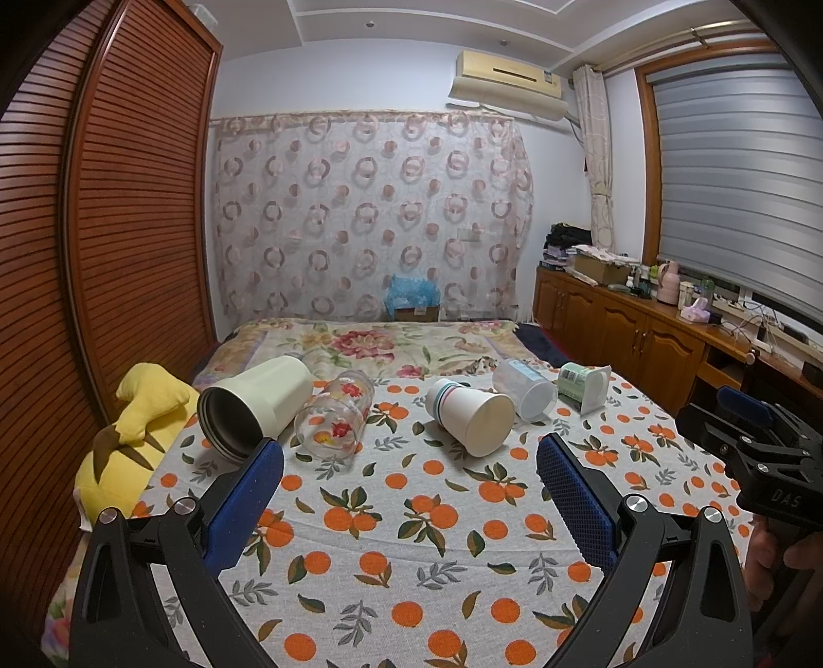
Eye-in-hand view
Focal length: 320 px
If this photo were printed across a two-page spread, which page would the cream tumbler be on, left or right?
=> Left.
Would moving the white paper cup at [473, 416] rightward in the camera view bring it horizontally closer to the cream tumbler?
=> No.
